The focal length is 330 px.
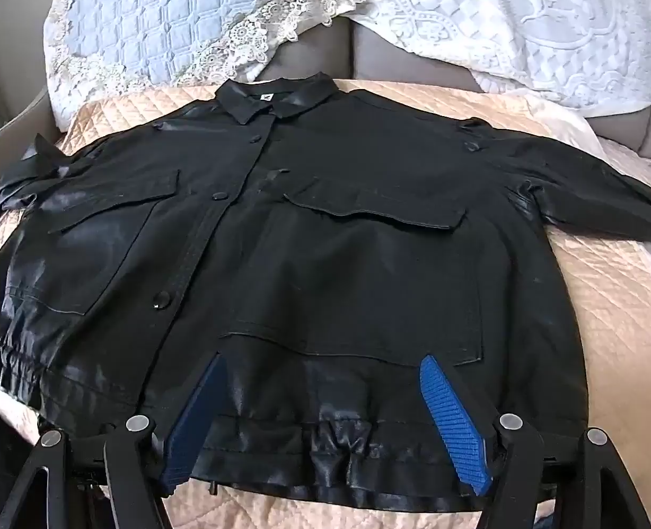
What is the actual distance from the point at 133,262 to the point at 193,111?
35.1cm

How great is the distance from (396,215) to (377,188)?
0.056 meters

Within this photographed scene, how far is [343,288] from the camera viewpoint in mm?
215

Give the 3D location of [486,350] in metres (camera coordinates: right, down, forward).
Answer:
(0.095, 0.050, 0.172)

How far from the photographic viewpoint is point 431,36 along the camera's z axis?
1.447 ft

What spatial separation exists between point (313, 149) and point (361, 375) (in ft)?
0.909

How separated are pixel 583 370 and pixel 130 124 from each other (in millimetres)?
691

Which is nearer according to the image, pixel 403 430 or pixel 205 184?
pixel 403 430

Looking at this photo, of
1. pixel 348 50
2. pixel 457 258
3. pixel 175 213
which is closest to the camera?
pixel 457 258

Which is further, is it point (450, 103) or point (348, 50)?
point (348, 50)

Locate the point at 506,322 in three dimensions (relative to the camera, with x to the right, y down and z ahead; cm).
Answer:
(11.5, 3.6, 18.4)

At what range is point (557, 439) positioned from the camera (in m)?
0.062

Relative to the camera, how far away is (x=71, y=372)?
16.7 centimetres

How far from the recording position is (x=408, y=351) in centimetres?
18.1

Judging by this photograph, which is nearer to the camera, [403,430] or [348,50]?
[403,430]

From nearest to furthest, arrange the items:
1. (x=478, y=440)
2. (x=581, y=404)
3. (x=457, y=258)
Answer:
1. (x=478, y=440)
2. (x=581, y=404)
3. (x=457, y=258)

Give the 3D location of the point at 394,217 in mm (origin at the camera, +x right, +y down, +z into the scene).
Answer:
(55, -38, 256)

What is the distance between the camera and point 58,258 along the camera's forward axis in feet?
0.768

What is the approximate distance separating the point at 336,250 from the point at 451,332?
9.7cm

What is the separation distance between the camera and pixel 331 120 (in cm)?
41.6

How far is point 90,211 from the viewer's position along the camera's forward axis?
0.288 m

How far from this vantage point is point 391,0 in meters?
0.426

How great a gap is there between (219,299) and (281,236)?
0.069 metres
